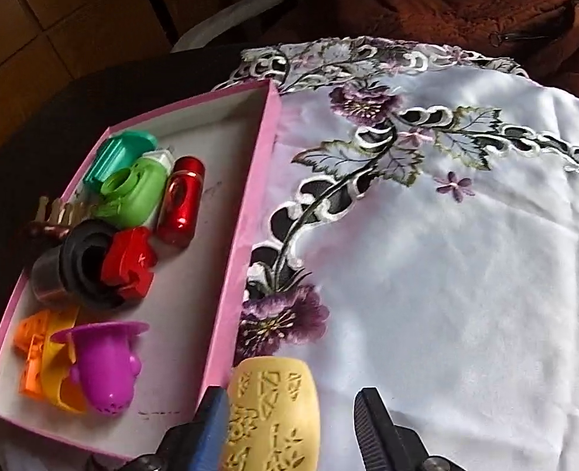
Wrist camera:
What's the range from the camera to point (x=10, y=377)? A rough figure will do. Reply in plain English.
Its depth is about 8 inches.
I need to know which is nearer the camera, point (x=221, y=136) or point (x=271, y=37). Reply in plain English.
That's point (x=221, y=136).
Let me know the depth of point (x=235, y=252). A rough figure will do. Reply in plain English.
Point (x=235, y=252) sits about 7 inches away.
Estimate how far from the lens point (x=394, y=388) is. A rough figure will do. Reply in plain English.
Looks like 6 inches.
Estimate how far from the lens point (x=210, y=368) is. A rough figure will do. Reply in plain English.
6 inches.
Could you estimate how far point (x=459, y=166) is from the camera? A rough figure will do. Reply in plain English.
I'd estimate 9 inches.
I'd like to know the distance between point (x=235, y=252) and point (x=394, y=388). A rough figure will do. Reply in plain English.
That's roughly 4 inches.
